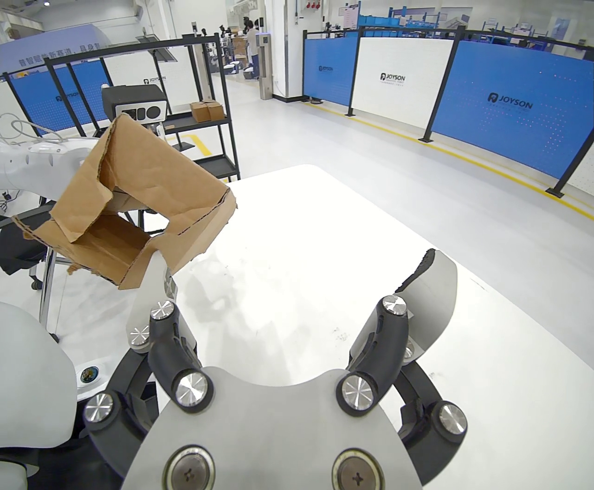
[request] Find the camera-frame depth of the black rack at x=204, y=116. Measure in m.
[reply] 1.35 metres
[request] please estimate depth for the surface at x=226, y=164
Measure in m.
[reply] 1.56 metres
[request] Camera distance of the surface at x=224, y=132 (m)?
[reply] 2.94 metres
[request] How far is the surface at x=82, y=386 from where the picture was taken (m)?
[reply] 0.60 metres
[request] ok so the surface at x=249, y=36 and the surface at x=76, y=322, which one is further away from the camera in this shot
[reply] the surface at x=249, y=36
